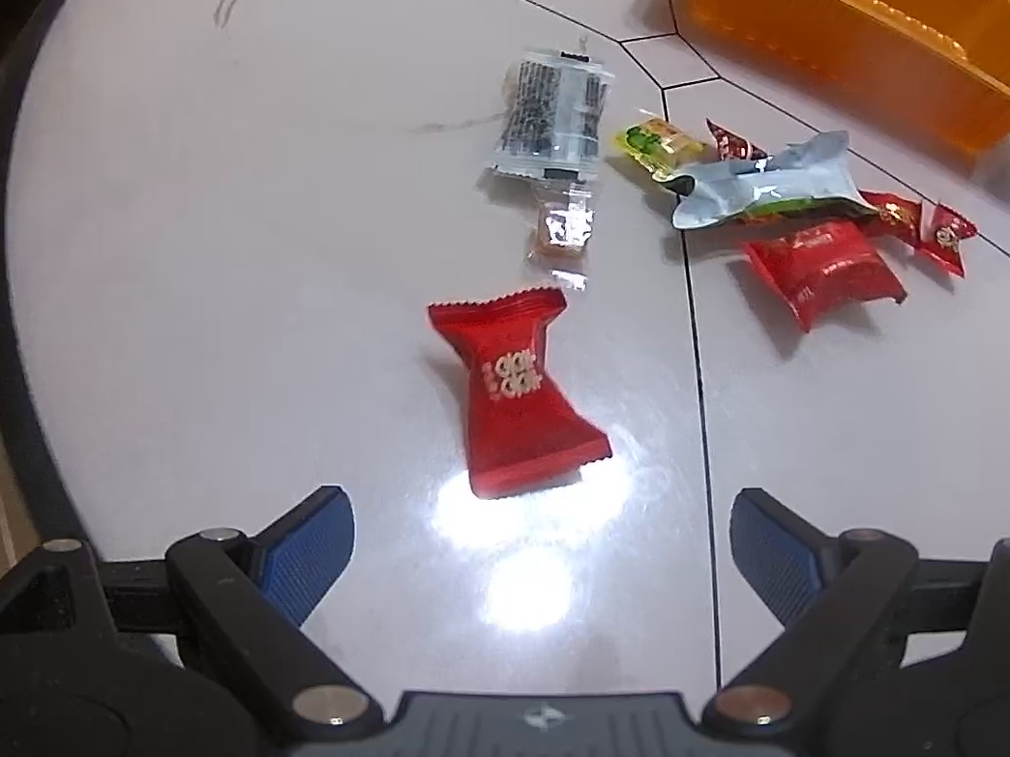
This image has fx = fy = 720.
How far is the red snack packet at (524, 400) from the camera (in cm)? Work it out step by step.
True size ≈ 6.4 cm
Endpoints: (499, 298), (544, 479)
Size in pixels = √((544 - 499)² + (479 - 298)²) = 187 px
Depth = focal length · true size / size in pixels = 720 · 6.4 / 187 = 24.6 cm
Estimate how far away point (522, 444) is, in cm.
23.9
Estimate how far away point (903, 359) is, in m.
0.308
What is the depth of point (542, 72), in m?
0.336
